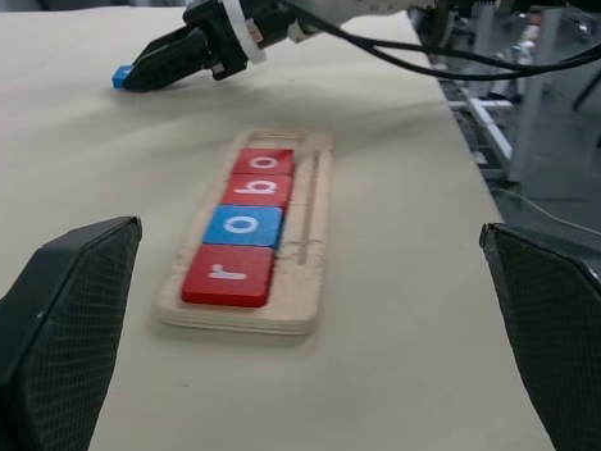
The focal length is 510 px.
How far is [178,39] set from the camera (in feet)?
1.274

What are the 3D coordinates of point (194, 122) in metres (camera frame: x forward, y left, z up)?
(0.348, 0.075, 0.072)

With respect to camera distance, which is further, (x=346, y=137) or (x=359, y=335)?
(x=346, y=137)

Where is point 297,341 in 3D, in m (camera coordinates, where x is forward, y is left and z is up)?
(0.181, 0.001, -0.041)

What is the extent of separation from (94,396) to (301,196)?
0.183 m

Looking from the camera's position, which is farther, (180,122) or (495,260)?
(180,122)

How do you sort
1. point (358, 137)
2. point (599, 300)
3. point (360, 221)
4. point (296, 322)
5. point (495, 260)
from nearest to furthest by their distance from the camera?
point (599, 300)
point (495, 260)
point (296, 322)
point (360, 221)
point (358, 137)

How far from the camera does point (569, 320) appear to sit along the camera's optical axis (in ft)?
0.247

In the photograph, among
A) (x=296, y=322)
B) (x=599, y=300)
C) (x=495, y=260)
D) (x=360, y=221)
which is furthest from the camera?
(x=360, y=221)

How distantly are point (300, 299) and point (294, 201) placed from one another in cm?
7.0

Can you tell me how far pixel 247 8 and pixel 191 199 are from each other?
174 mm

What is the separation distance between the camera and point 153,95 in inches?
15.60

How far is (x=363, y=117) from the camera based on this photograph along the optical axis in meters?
0.344

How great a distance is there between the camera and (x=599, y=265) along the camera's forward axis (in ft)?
0.240

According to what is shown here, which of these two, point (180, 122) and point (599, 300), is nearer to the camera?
point (599, 300)

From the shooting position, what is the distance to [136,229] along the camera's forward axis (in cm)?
9.9

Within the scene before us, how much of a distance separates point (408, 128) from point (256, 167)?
0.114 meters

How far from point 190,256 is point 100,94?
0.256 m

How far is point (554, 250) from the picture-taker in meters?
0.080

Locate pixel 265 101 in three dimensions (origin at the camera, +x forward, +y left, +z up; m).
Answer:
(0.375, 0.026, 0.093)

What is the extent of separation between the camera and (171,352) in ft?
0.579

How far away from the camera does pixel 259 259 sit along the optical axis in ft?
0.658

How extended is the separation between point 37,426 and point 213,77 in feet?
1.221
